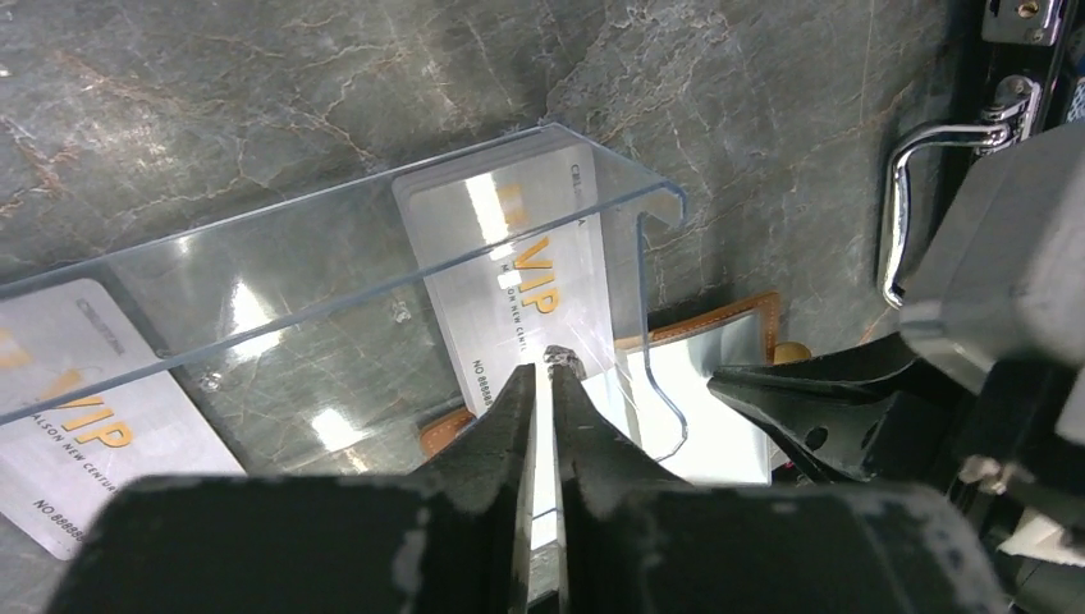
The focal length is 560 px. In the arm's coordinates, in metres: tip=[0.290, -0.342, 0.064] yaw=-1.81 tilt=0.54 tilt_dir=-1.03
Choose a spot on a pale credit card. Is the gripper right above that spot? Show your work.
Pale credit card: at (126, 434)
Where the gripper would land: (495, 308)
Offset right in the image ≈ -0.114 m
Offset up in the image ≈ -0.026 m
Image right, in the arm's axes = (cos(yaw), sin(yaw)) = (cos(-1.81), sin(-1.81)) = (-0.237, -0.972)
Image up, in the arm's axes = (-sin(yaw), cos(yaw)) = (0.972, -0.237)
Move = offset right × image right + offset up × image up = -0.114 × (-0.237, -0.972) + (-0.026) × (0.972, -0.237) = (0.002, 0.117) m
Goal = tip + move = (0.290, -0.342) + (0.002, 0.117) = (0.292, -0.225) m
Length of the move = √(0.002² + 0.117²) = 0.117 m
Lined up (within 0.02 m)? 0.117 ≥ 0.02, so no
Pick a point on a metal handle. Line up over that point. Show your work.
Metal handle: at (935, 134)
Where the gripper would land: (495, 308)
Offset right in the image ≈ 0.187 m
Offset up in the image ≈ 0.043 m
Image right, in the arm's axes = (cos(yaw), sin(yaw)) = (cos(-1.81), sin(-1.81)) = (-0.237, -0.972)
Image up, in the arm's axes = (-sin(yaw), cos(yaw)) = (0.972, -0.237)
Move = offset right × image right + offset up × image up = 0.187 × (-0.237, -0.972) + 0.043 × (0.972, -0.237) = (-0.003, -0.192) m
Goal = tip + move = (0.290, -0.342) + (-0.003, -0.192) = (0.287, -0.534) m
Length of the move = √((-0.003)² + (-0.192)²) = 0.192 m
Already lined up (within 0.02 m)? 0.192 ≥ 0.02, so no
